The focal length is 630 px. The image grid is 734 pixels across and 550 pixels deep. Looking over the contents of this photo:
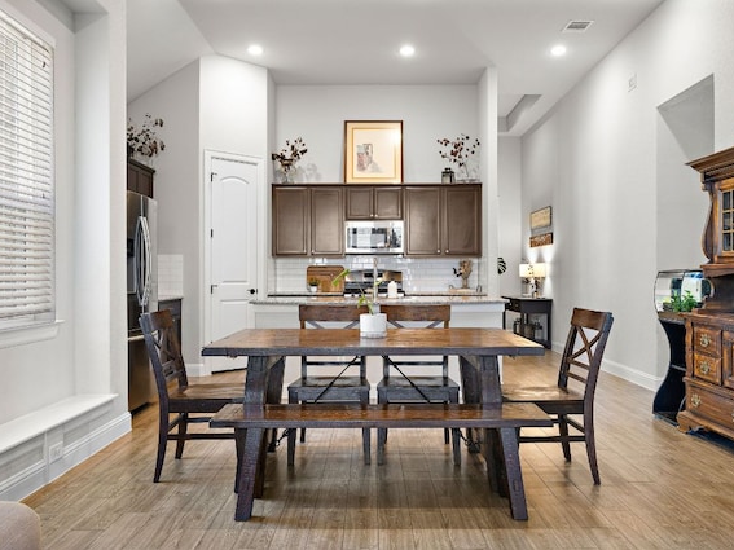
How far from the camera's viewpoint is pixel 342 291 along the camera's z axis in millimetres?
8004

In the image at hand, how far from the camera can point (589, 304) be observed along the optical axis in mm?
7504

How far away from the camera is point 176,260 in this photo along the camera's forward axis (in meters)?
6.87

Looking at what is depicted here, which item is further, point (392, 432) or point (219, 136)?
point (219, 136)

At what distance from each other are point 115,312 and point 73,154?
102 centimetres

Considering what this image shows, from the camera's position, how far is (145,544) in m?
2.53

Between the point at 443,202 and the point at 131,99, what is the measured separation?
149 inches

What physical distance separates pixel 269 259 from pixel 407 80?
111 inches

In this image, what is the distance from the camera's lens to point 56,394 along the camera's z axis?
3.78m

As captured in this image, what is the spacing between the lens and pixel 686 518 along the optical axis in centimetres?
276

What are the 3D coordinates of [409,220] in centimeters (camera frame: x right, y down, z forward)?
(53, -68, 788)

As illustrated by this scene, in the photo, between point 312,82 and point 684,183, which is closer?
point 684,183

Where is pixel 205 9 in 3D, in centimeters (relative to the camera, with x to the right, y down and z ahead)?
(-150, -246, 590)

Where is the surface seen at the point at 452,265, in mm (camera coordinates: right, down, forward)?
(1096, -116, 8089)

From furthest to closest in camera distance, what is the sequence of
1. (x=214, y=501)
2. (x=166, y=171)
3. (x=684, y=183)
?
(x=166, y=171), (x=684, y=183), (x=214, y=501)

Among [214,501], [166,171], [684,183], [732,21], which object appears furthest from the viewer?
[166,171]

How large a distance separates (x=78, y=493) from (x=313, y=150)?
5.67m

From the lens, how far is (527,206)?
10.4 m

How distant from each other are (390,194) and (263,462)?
5233 millimetres

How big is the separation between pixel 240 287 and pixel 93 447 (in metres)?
3.50

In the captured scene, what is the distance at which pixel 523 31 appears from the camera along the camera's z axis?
6.33m

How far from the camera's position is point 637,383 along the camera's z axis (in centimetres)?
608

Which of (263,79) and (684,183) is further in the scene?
(263,79)
